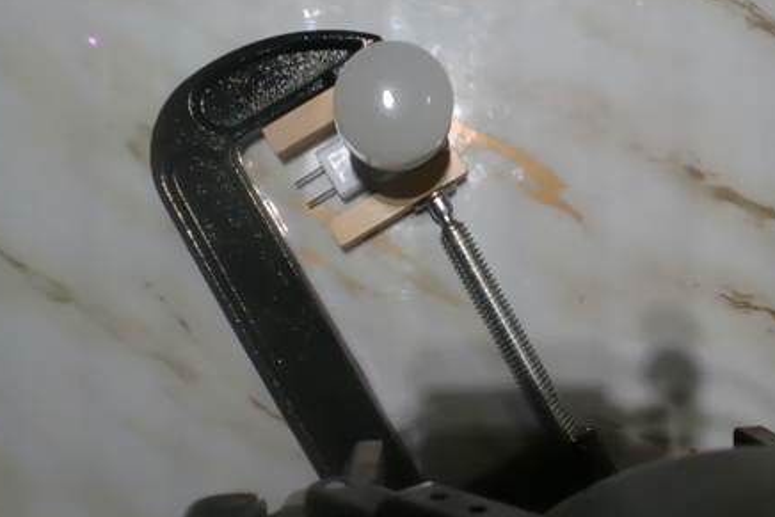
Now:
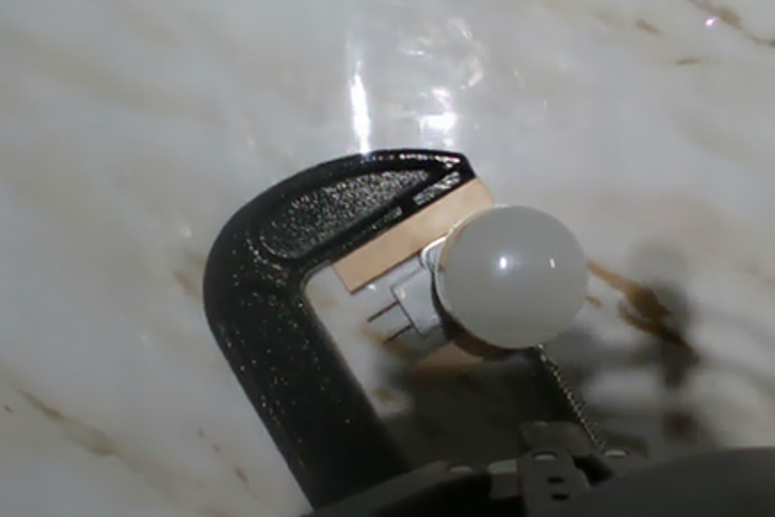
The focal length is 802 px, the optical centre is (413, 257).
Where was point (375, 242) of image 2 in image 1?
[299, 109]
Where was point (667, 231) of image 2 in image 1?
[563, 113]
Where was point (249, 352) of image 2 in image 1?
[191, 210]
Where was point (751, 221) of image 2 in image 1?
[638, 105]
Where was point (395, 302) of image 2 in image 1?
[321, 171]
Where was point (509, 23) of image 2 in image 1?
out of view
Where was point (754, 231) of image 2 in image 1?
[641, 114]
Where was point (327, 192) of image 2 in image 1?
[260, 68]
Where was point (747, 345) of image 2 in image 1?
[634, 216]
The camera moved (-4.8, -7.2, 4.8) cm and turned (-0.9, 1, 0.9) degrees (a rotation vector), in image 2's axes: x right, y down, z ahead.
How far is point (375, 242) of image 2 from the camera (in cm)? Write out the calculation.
Match in image 1: (299, 109)
Lens distortion: small
Corrected for the turn = (299, 109) rotated by (0.9, -1, -0.9) degrees = (282, 97)
Parallax in y = 97 - 242 = -145 px
Pixels from centre = 97 - 257 = -160 px
Depth = (focal length * move down - pixels from centre * move ahead) / parallax = (802 * (-7.2) - (-160) * 4.8) / (-145) = (-5774.4 - (-768)) / (-145) = -5006.4 / (-145) = 34.5 cm
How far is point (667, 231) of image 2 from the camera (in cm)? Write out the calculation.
Match in image 1: (563, 113)
Lens distortion: small
Corrected for the turn = (563, 113) rotated by (0.9, -1, -0.9) degrees = (547, 98)
Parallax in y = 98 - 231 = -133 px
Pixels from centre = 98 - 257 = -159 px
Depth = (focal length * move down - pixels from centre * move ahead) / parallax = (802 * (-7.2) - (-159) * 4.8) / (-133) = (-5774.4 - (-763.2)) / (-133) = -5011.2 / (-133) = 37.7 cm
